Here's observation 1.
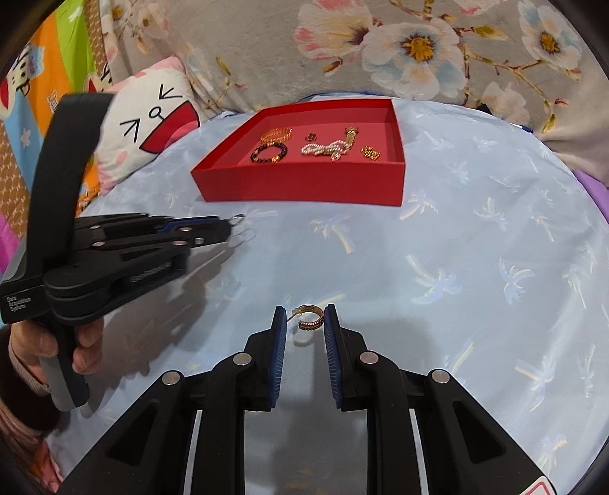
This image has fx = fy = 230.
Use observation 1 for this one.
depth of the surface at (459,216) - 195 mm
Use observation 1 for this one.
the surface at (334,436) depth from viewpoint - 104 mm
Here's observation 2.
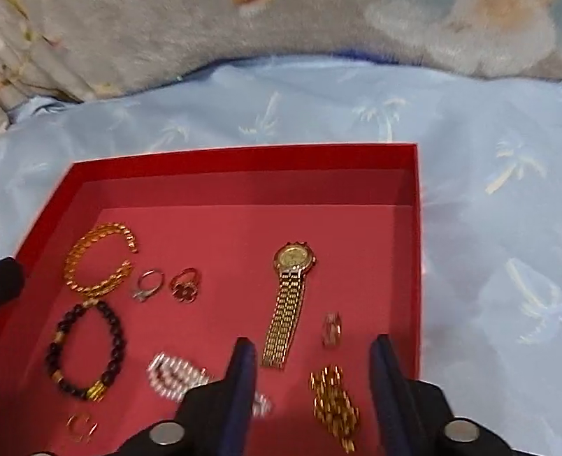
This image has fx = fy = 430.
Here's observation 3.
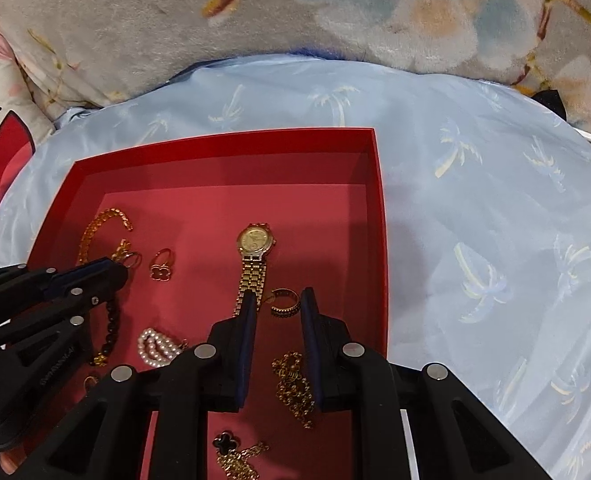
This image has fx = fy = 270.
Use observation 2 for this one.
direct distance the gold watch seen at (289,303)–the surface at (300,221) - 59 mm
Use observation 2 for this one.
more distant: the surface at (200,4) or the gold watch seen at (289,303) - the surface at (200,4)
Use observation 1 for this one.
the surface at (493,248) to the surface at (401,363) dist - 137 mm
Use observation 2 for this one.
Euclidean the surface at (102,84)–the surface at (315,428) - 437 mm
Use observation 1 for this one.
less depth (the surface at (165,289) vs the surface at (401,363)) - the surface at (401,363)
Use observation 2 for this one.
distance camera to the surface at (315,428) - 186 mm
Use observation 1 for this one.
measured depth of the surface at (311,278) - 180 mm
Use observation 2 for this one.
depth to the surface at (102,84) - 455 mm
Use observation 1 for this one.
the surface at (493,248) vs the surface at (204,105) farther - the surface at (204,105)
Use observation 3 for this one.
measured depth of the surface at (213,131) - 202 mm
